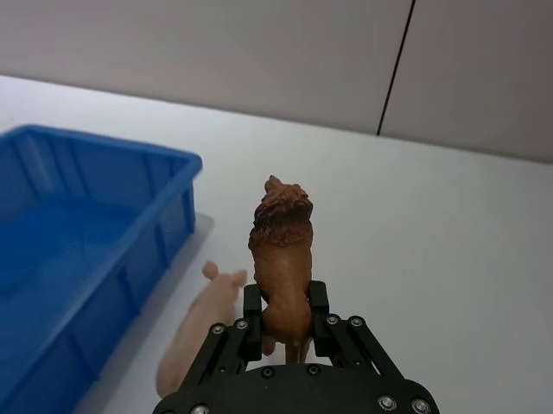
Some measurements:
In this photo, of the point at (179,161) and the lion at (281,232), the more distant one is the point at (179,161).
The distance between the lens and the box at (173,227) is 27.6cm.
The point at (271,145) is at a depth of 47.0cm.
